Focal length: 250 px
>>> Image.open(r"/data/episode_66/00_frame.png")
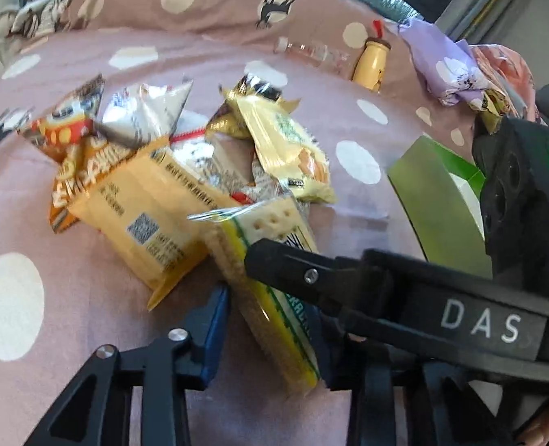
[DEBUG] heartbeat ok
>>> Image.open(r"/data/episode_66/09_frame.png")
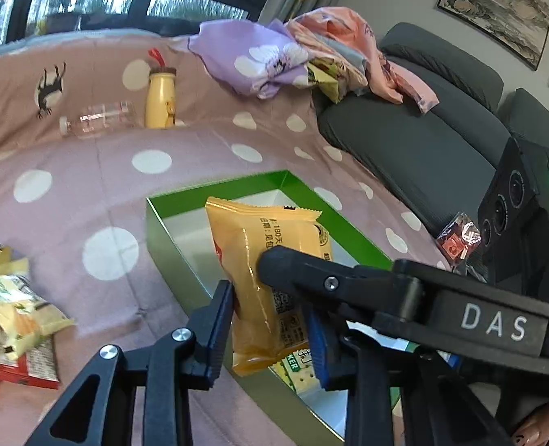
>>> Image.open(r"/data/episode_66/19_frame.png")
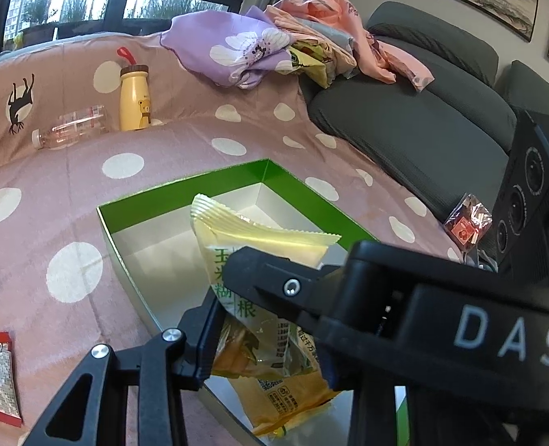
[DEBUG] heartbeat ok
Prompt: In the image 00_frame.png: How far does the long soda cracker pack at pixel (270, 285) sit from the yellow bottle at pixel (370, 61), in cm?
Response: The distance is about 58.3 cm.

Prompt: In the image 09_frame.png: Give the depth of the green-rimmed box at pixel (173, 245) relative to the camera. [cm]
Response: The green-rimmed box at pixel (173, 245) sits about 18.4 cm away.

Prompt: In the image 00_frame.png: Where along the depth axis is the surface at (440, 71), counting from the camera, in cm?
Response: About 44.2 cm from the camera.

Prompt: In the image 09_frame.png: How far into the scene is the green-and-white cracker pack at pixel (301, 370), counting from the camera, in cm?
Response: Estimated at 19.2 cm.

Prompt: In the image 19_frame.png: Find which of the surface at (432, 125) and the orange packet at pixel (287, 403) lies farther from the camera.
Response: It would be the surface at (432, 125).

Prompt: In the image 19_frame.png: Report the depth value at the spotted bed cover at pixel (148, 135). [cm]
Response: That's 40.1 cm.

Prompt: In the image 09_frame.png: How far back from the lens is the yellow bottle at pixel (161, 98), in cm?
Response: Roughly 43.6 cm from the viewpoint.

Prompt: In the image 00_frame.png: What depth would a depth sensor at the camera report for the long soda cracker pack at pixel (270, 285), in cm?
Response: I'd estimate 9.3 cm.

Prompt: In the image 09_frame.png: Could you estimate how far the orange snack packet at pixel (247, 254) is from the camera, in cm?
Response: It's 10.8 cm away.

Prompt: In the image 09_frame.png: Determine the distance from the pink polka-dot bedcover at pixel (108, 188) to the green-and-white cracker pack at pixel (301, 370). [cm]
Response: roughly 32.5 cm

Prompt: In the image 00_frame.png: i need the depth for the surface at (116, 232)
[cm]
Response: The camera is 11.5 cm from the surface at (116, 232).

